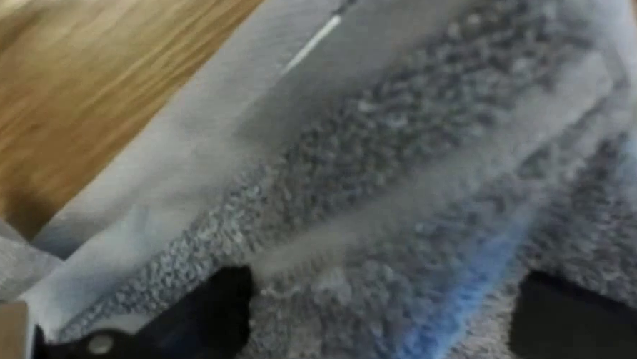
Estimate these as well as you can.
- point-to-point distance the spot at pixel x=55, y=98–the spot at pixel x=2, y=40 (centimetres): 1.9
- distance from camera to the spot at pixel x=120, y=308 (centimetres): 14.6
- the spot at pixel x=479, y=116 observed depth (centimetres): 12.9
- the spot at pixel x=97, y=223 depth from viewpoint (centimetres): 14.5
- the spot at pixel x=63, y=281 camera range (centimetres): 14.1
- the spot at pixel x=526, y=114 camera distance (centimetres): 12.8
- distance between the spot at pixel x=63, y=281 and the spot at pixel x=120, y=308 (centimetres): 1.7
